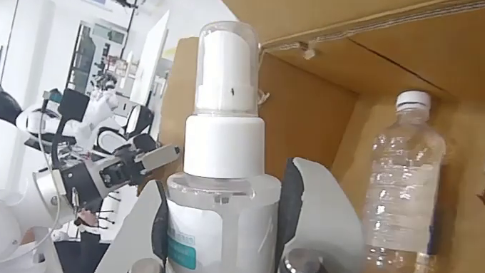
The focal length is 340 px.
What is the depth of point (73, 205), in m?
0.420
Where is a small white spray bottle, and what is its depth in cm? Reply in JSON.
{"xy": [222, 203], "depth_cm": 10.2}
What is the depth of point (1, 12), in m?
6.654
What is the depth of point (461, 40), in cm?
20.2
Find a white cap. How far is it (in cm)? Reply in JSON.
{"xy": [409, 99], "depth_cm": 32.9}
